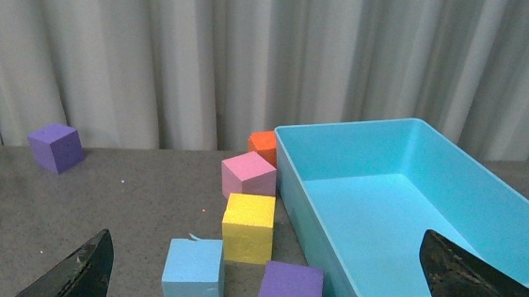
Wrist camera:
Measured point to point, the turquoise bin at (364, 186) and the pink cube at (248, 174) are 201 mm apart.
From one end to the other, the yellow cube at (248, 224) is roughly 83 mm.
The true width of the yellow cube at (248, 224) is 57 mm.
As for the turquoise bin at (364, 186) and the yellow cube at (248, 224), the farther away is the turquoise bin.
